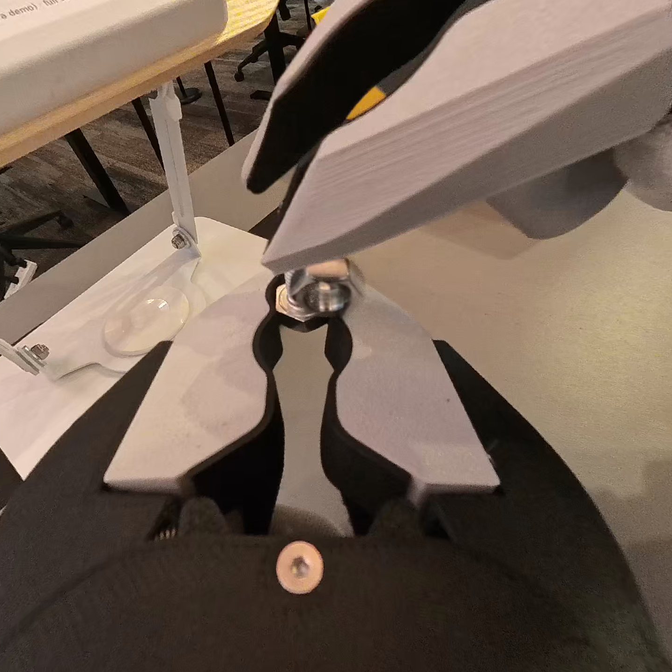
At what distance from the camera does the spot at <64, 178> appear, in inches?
The depth is 78.6 inches.

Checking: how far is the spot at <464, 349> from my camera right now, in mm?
Estimated at 236 millimeters.

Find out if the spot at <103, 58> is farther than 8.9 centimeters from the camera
yes

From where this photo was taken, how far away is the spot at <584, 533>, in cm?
Close to 6.3 centimeters.

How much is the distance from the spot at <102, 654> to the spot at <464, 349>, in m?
The distance is about 0.220 meters.

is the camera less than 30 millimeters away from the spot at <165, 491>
no

